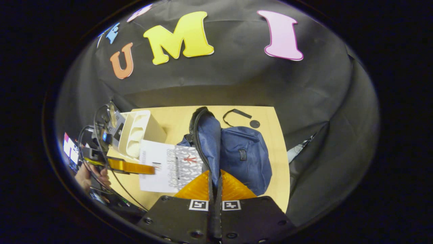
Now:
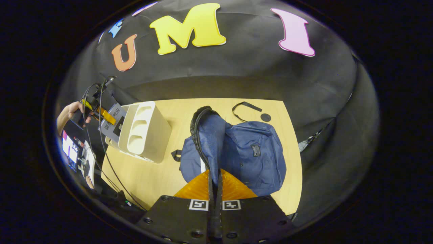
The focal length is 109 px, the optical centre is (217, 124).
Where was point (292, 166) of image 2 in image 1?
[279, 171]
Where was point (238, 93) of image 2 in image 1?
[228, 101]
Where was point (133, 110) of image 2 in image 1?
[131, 117]
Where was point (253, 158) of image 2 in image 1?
[240, 162]
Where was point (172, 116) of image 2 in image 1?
[167, 123]
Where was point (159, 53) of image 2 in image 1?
[154, 62]
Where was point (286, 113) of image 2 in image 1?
[276, 118]
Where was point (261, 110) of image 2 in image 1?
[251, 117]
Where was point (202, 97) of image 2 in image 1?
[195, 105]
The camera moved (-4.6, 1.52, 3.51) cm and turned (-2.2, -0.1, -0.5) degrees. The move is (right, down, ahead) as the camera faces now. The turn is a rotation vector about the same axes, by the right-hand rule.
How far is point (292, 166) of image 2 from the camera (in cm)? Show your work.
In image 1: (279, 171)
Lens distortion: too large to triangulate
Depth by eye ≈ 33.4 cm
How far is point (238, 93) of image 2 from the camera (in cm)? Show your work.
In image 1: (228, 101)
Lens distortion: too large to triangulate
Depth by eye ≈ 56.0 cm
